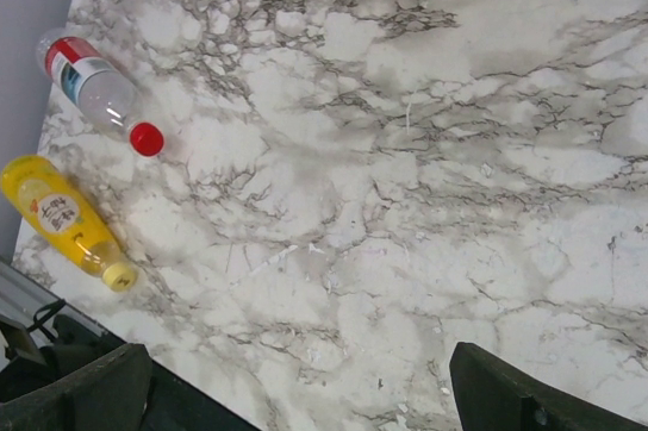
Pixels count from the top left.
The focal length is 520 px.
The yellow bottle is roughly 6.2 cm across.
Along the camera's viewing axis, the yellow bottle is 58.9 cm out.
